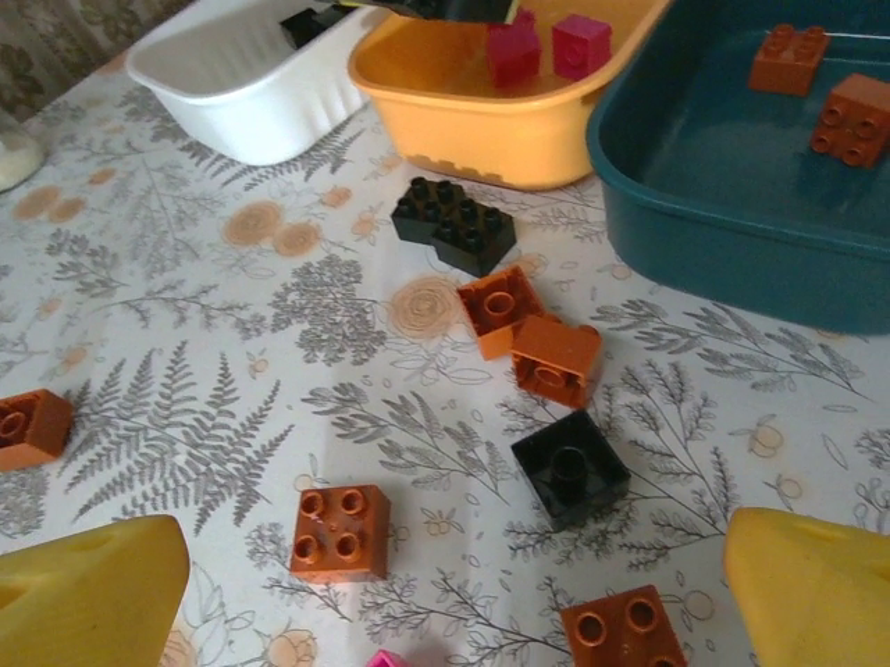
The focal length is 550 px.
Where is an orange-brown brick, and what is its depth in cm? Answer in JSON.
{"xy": [340, 531], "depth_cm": 20.1}
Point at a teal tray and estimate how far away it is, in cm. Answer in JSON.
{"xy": [696, 236], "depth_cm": 20.7}
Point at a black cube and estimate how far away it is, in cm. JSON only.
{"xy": [570, 468], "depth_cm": 19.5}
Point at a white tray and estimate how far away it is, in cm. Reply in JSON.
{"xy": [237, 97], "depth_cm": 32.4}
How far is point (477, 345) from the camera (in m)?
0.26
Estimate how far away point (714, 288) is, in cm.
23.1
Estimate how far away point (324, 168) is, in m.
0.37
